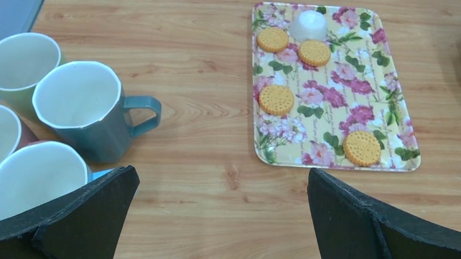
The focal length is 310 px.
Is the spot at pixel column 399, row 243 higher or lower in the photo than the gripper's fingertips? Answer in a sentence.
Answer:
In the photo, the spot at pixel column 399, row 243 appears lower than the gripper's fingertips.
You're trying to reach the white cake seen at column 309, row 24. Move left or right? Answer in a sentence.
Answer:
To bring the tool in line with the white cake seen at column 309, row 24, nudge it right.
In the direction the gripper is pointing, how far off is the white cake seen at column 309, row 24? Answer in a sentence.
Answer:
The white cake seen at column 309, row 24 lies ahead of the gripper tips, along the gripper axis, by 35.5 cm.
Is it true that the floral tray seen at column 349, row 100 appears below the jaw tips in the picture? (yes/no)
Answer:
No.
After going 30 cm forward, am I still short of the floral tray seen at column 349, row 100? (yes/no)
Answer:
no
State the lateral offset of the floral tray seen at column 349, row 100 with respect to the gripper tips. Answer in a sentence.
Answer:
The arm's lateral step to align the jaws with the floral tray seen at column 349, row 100 is 18.4 cm to the right.
